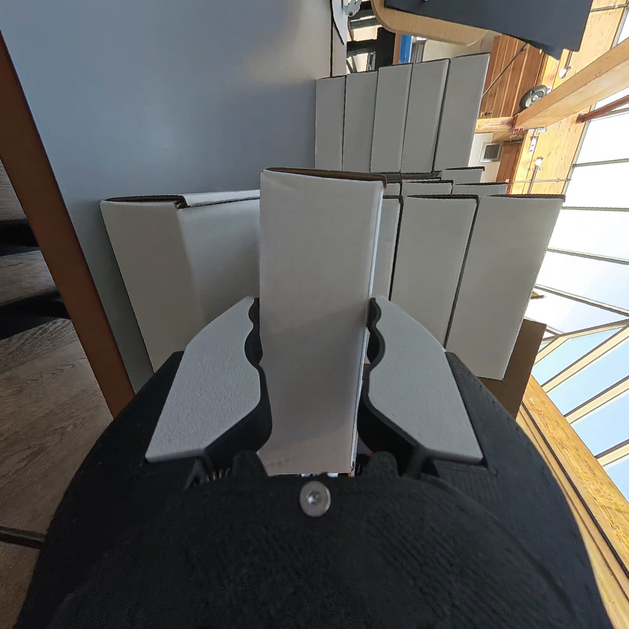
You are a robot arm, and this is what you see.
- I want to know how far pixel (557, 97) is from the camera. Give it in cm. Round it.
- The estimated depth of pixel (557, 97) from the camera is 367 centimetres.
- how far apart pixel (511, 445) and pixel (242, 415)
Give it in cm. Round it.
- The vector from pixel (511, 445) to pixel (242, 415) has a length of 7 centimetres.
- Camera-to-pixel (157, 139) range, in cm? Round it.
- The photo places pixel (157, 139) at a depth of 17 centimetres.
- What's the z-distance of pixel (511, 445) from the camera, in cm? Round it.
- Pixel (511, 445) sits 6 centimetres from the camera.
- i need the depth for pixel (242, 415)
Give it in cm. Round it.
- Along the camera's viewing axis, pixel (242, 415) is 7 centimetres out.
